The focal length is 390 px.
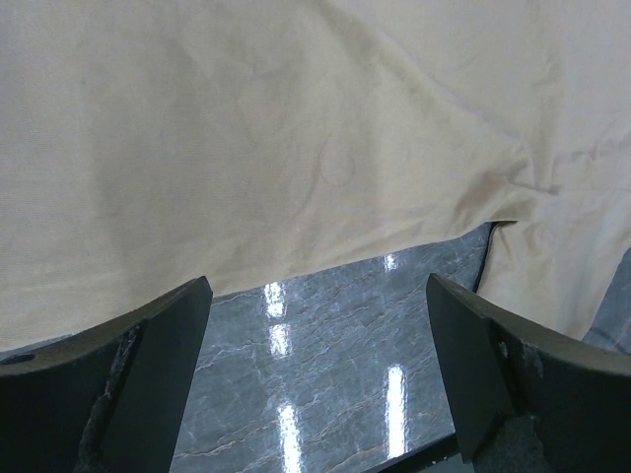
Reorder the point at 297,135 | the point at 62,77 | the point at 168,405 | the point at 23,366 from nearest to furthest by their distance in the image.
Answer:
the point at 23,366 < the point at 168,405 < the point at 62,77 < the point at 297,135

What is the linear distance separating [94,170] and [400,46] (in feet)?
0.592

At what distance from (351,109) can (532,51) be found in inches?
6.13

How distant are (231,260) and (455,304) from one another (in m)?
0.133

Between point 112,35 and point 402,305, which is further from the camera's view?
point 402,305

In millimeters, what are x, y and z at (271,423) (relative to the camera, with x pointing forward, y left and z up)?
(248, 32, -120)

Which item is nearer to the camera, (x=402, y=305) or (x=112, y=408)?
(x=112, y=408)

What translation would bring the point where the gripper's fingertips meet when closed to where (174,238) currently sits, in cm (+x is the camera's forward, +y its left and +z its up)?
(5.0, 7.4, 1.8)

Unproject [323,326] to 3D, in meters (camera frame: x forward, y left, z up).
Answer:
(0.249, -0.002, -0.057)

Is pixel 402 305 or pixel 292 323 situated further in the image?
pixel 402 305

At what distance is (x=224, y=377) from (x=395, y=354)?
0.404 ft

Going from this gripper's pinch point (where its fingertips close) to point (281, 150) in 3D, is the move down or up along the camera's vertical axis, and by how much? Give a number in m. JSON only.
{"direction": "up", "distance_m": 0.067}

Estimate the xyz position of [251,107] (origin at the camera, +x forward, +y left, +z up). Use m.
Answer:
(0.202, 0.036, 0.068)

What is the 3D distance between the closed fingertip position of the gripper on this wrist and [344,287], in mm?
103

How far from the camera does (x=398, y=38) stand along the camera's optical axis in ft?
0.742

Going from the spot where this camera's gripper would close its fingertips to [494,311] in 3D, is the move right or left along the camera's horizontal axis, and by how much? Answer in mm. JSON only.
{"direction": "right", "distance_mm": 49}

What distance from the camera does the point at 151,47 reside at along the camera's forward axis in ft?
0.583

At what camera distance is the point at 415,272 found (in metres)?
0.272

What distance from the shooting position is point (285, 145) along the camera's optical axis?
21.4 cm

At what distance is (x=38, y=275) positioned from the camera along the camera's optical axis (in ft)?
0.584

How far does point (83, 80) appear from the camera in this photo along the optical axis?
170 millimetres

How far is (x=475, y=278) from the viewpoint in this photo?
299 mm

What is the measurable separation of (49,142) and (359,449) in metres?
0.275

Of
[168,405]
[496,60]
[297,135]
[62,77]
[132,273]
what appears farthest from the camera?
[496,60]

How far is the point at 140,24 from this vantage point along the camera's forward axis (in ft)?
0.570

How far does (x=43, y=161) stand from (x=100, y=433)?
0.469 feet

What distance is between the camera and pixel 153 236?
195mm
